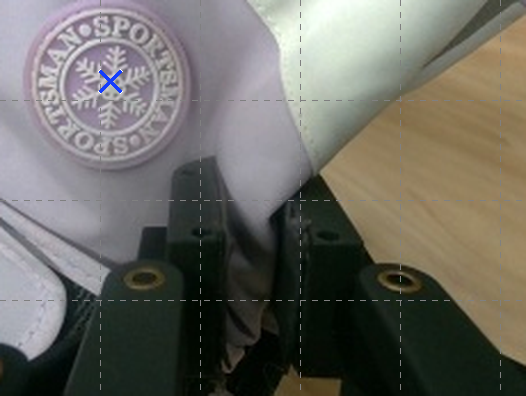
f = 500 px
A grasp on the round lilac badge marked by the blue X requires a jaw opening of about 2.7 cm.
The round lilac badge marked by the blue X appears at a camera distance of 8.9 cm.
